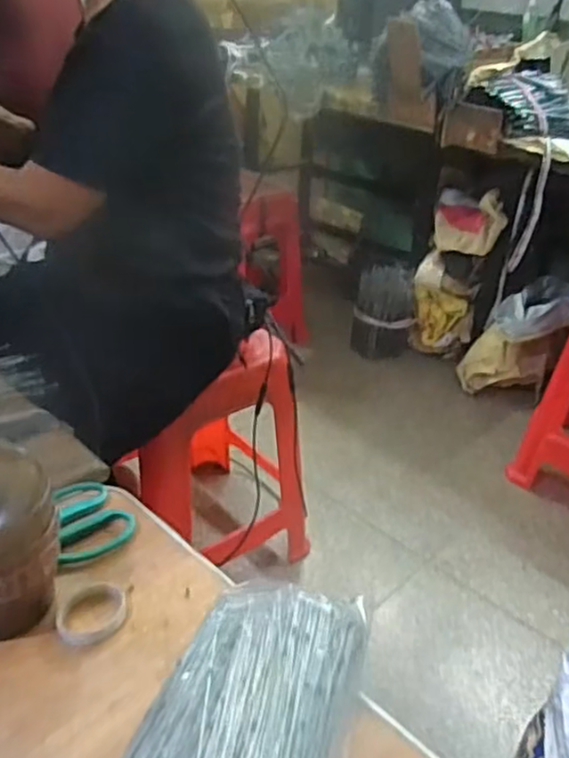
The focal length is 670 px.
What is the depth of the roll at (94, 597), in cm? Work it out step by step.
Edges: (55, 615), (128, 615)
Actual span ≈ 5.2 cm
Span in the image = 128 − 55 = 73 px
Depth = focal length × actual span / span in the image = 670 × 5.2 / 73 = 47.7 cm
